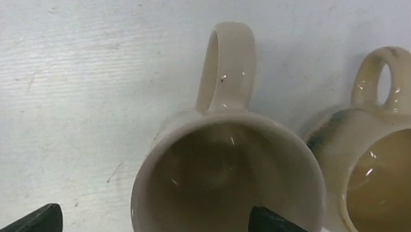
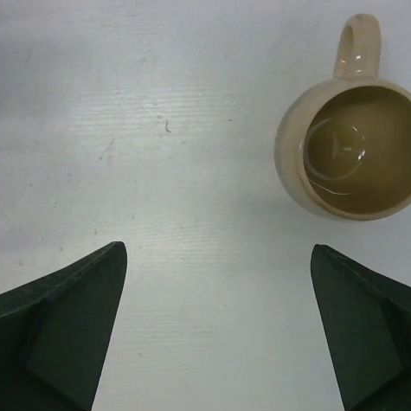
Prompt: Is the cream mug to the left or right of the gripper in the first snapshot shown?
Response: Right

